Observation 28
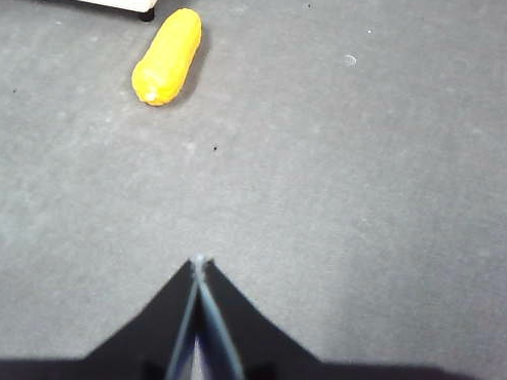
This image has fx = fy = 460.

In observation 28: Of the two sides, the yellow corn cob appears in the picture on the left.
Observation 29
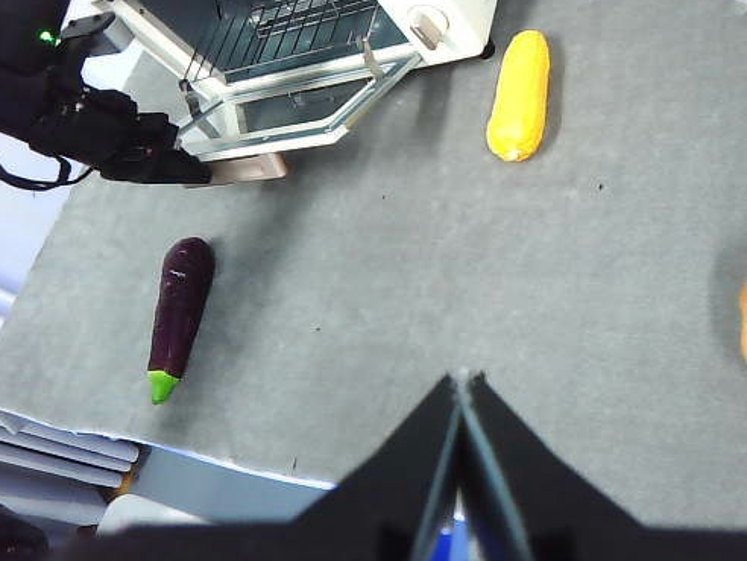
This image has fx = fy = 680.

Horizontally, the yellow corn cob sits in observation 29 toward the right.
